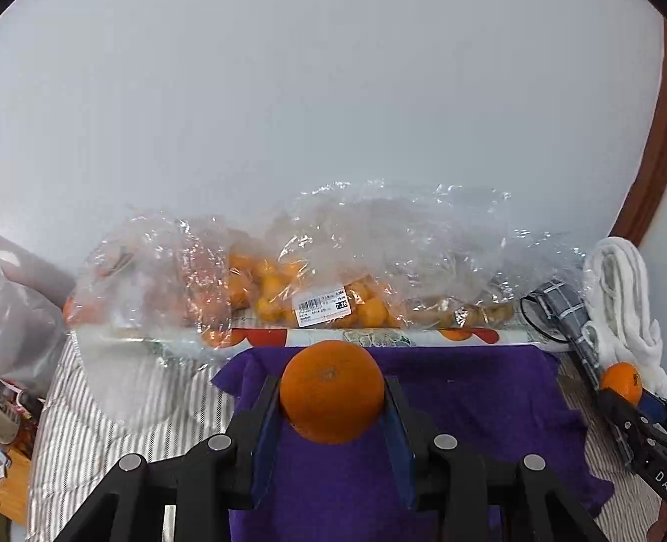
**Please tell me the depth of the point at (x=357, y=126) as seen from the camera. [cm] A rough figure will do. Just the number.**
31

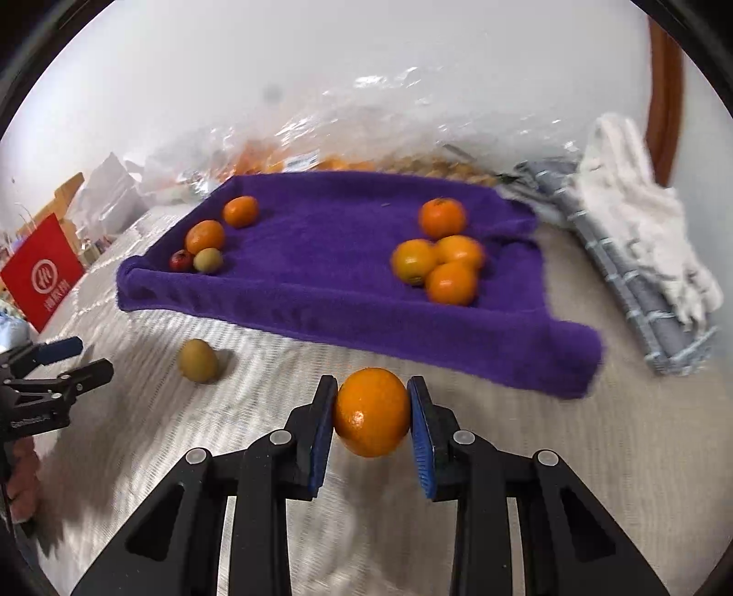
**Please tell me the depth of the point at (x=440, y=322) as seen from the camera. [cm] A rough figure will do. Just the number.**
15

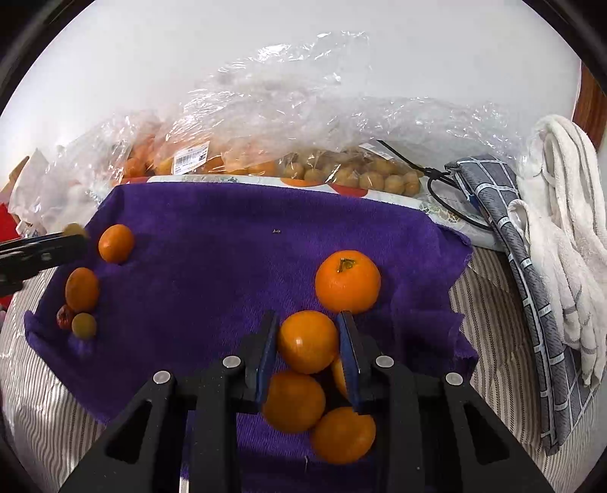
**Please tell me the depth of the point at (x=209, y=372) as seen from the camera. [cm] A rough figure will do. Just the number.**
7

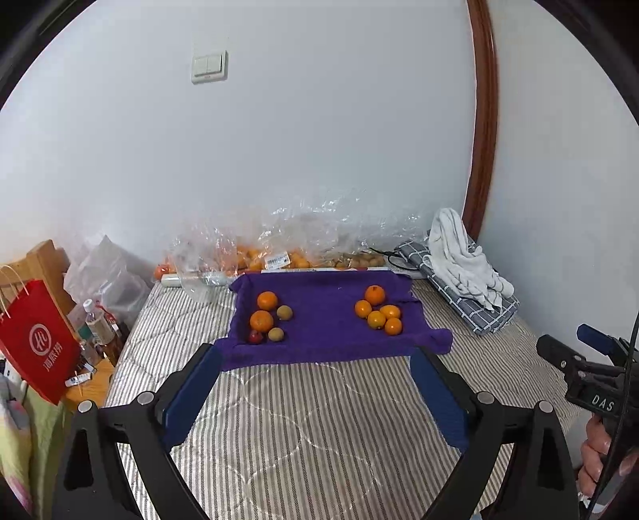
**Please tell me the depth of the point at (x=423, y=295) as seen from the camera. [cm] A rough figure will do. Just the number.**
54

